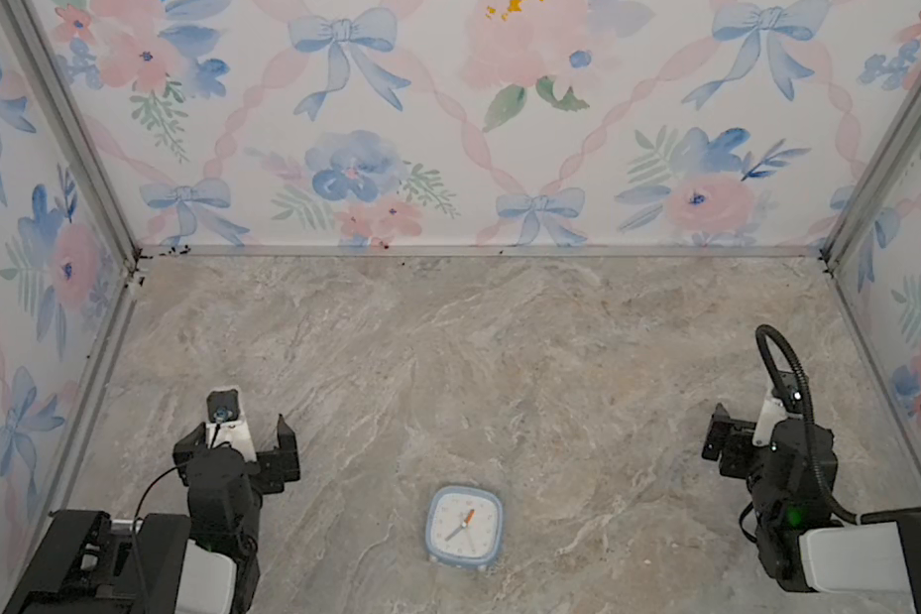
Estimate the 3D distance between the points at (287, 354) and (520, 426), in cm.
36.3
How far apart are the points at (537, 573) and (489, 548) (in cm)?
7.1
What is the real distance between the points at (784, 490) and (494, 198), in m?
0.640
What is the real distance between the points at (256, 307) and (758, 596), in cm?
80.7
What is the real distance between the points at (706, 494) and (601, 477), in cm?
13.6
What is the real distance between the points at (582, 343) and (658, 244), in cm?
27.9
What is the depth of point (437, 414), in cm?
104.2
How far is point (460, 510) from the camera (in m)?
0.909
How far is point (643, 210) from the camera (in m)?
1.219
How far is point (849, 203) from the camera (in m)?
1.196
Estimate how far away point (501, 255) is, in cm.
125.5
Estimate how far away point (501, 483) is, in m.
0.974
